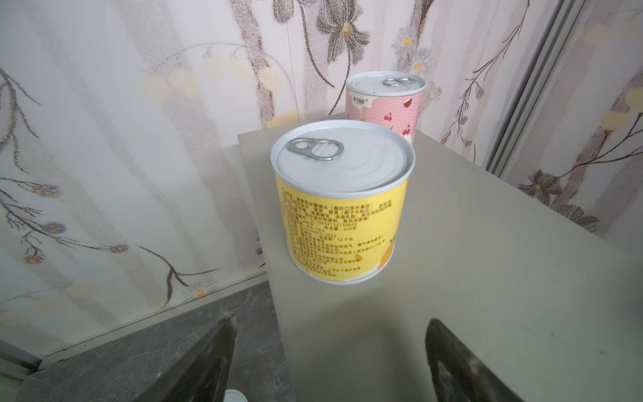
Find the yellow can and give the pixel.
<342, 208>

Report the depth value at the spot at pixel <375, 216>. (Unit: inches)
4.2 inches

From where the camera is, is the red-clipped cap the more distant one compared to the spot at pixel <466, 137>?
This photo doesn't show any red-clipped cap.

